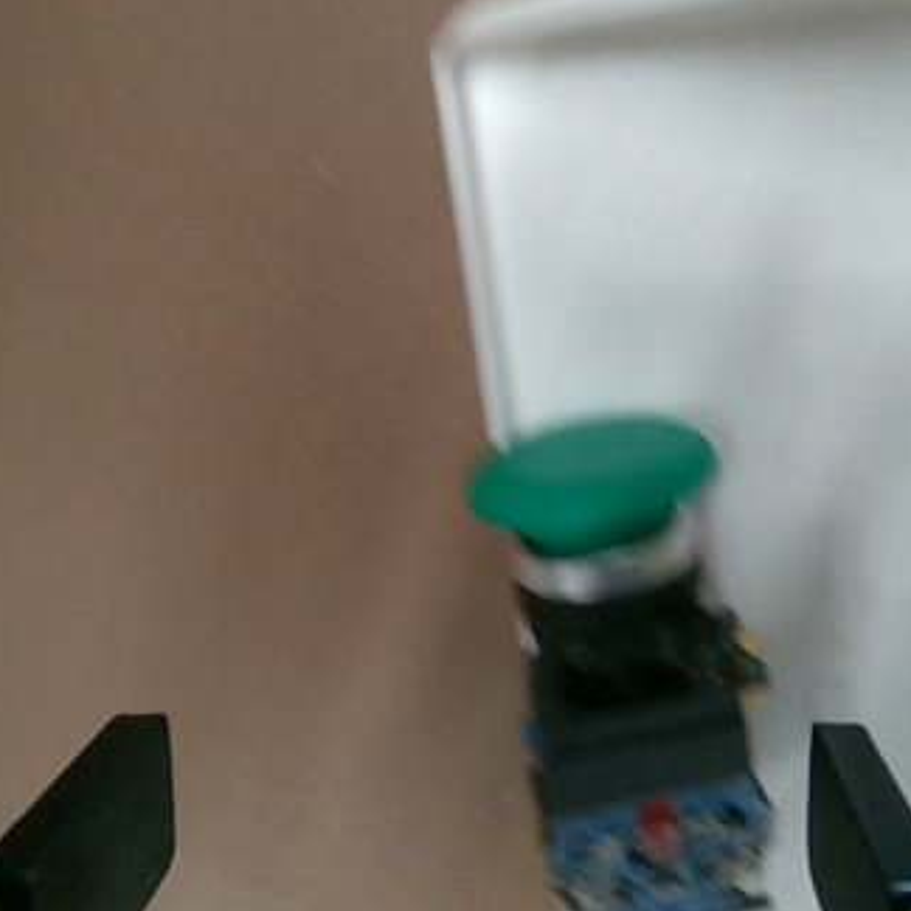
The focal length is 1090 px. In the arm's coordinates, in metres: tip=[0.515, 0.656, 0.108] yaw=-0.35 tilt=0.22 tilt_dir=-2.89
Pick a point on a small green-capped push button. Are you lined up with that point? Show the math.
Small green-capped push button: pixel (594, 485)
Spot straight below the gripper: (550, 628)
Error right in the picture: about 0.007 m
Error up in the picture: about 0.026 m
Picture right, in the arm's axes = (cos(yaw), sin(yaw)) = (cos(-0.35), sin(-0.35)) = (0.939, -0.343)
Picture up, in the arm's axes = (-sin(yaw), cos(yaw)) = (0.343, 0.939)
Move = error right * picture right + error up * picture up = 0.007 * (0.939, -0.343) + 0.026 * (0.343, 0.939) = (0.015, 0.022) m
New position = tip + move = (0.515, 0.656) + (0.015, 0.022) = (0.530, 0.678) m
Length of the move = sqrt(0.015^2 + 0.022^2) = 0.027 m
Lined up (within 0.02 m)? 0.027 >= 0.02, so no
